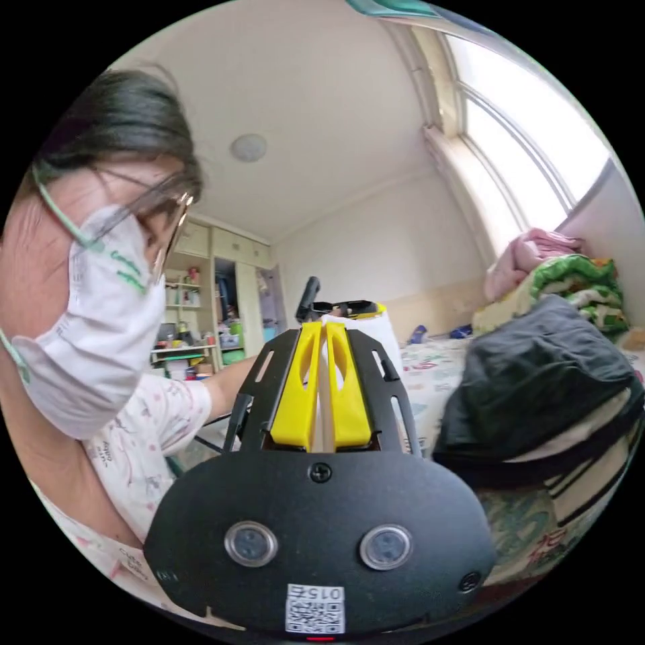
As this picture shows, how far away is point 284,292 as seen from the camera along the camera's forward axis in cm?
481.3

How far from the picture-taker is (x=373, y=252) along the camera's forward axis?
11.723ft

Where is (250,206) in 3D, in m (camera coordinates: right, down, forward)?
(-1.620, -2.744, 3.534)

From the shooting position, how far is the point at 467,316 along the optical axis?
104.90 inches

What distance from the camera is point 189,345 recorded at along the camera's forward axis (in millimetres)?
3138

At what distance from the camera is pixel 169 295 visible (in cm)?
320.2

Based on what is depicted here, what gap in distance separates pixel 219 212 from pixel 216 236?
1.811 feet

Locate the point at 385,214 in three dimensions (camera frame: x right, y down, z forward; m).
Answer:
(1.303, -2.376, 3.376)

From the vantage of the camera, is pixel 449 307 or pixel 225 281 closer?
pixel 449 307

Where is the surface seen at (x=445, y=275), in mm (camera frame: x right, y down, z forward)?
(2157, -965, 2861)

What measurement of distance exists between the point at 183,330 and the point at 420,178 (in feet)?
19.22

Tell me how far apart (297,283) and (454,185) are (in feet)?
12.97

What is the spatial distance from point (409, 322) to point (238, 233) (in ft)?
14.68

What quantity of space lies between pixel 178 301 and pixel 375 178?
490.8cm

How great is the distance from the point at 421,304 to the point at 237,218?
4440 millimetres

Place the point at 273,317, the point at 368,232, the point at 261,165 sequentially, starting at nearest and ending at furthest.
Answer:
the point at 261,165 < the point at 368,232 < the point at 273,317

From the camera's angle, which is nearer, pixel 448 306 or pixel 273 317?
pixel 448 306

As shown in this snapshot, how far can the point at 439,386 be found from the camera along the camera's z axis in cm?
68.0

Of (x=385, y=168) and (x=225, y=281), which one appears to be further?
(x=225, y=281)

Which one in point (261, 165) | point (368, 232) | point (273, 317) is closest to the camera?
point (261, 165)

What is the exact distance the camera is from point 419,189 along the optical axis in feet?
9.66

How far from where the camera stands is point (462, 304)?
2712 millimetres

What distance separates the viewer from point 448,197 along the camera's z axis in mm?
2661
